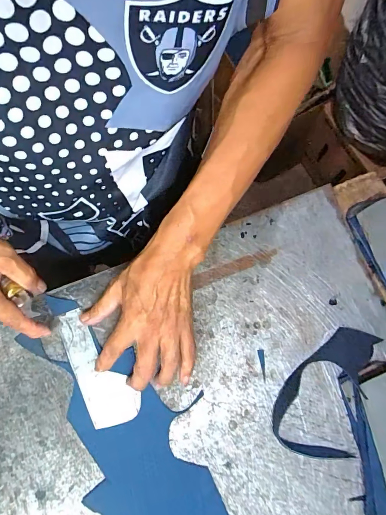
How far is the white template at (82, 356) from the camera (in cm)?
37.9
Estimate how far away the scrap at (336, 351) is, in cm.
36.2
